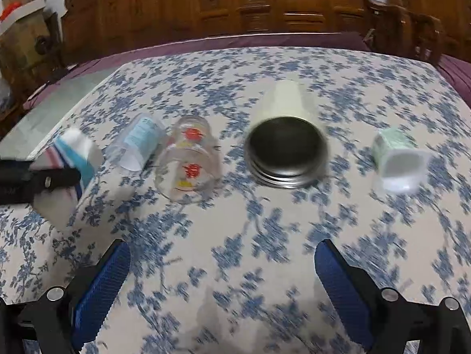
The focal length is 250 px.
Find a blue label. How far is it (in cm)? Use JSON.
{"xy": [137, 142], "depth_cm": 31.4}
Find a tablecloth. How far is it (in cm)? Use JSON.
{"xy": [404, 246], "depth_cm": 19.4}
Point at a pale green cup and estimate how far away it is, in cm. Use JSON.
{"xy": [396, 158], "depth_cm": 21.4}
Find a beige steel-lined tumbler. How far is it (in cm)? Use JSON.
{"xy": [283, 142], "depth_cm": 27.5}
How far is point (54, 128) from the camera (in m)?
0.528
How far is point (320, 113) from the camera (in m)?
0.364
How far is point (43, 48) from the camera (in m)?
1.317
